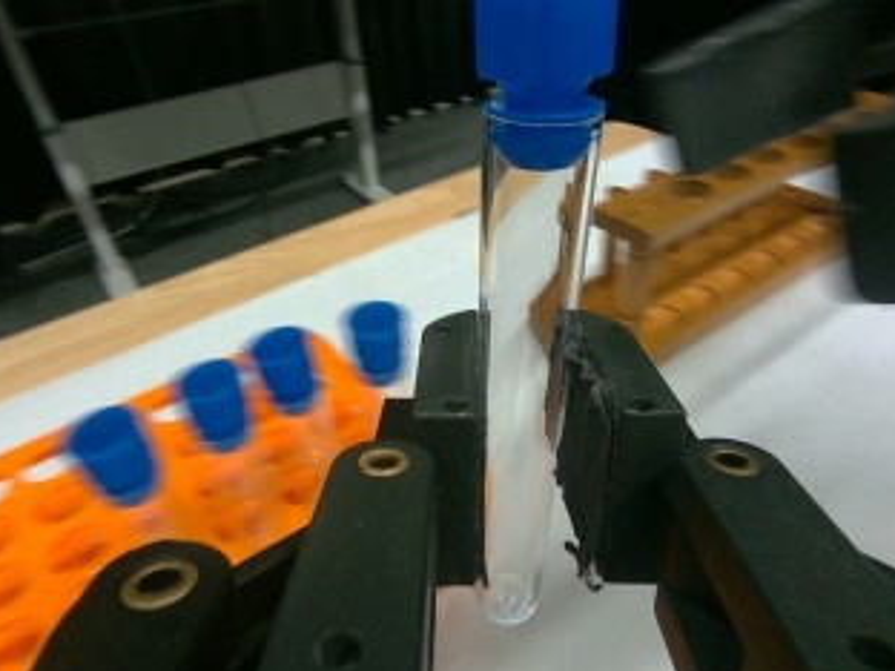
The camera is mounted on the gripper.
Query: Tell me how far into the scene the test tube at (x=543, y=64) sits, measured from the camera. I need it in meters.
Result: Roughly 0.057 meters from the viewpoint.
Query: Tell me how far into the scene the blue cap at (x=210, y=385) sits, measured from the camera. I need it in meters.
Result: Roughly 0.144 meters from the viewpoint.
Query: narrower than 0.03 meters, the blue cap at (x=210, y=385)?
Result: Yes
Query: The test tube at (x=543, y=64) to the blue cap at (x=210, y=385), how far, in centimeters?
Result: It's about 11.5 centimeters.
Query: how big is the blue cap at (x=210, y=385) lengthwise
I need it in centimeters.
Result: 2.1 centimeters, roughly.
